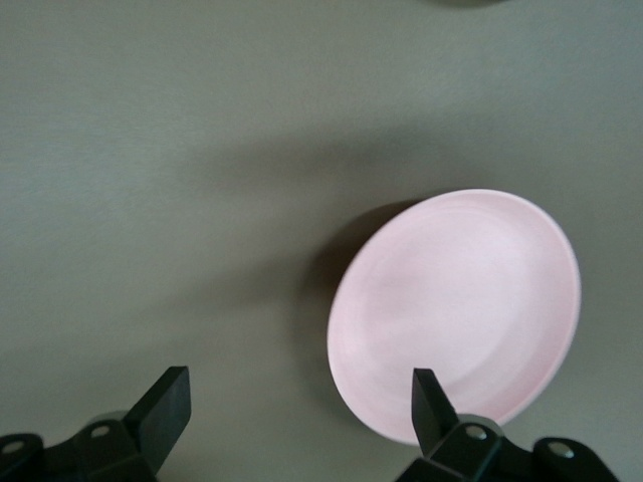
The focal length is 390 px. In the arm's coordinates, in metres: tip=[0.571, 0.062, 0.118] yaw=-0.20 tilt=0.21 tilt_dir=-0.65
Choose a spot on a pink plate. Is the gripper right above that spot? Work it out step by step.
Pink plate: at (463, 290)
Going straight down, the gripper lands at: (277, 302)
Error right in the image ≈ 0.144 m
Error up in the image ≈ -0.001 m
Image right, in the arm's axes = (cos(yaw), sin(yaw)) = (cos(-0.20), sin(-0.20)) = (0.980, -0.199)
Image up, in the arm's axes = (-sin(yaw), cos(yaw)) = (0.199, 0.980)
Move = error right * image right + error up * image up = 0.144 * (0.980, -0.199) + (-0.001) * (0.199, 0.980) = (0.141, -0.030) m
New position = tip + move = (0.571, 0.062) + (0.141, -0.030) = (0.712, 0.032) m
Distance to move = sqrt(0.141^2 + (-0.030)^2) = 0.144 m
Lined up (within 0.02 m)? 0.144 >= 0.02, so no
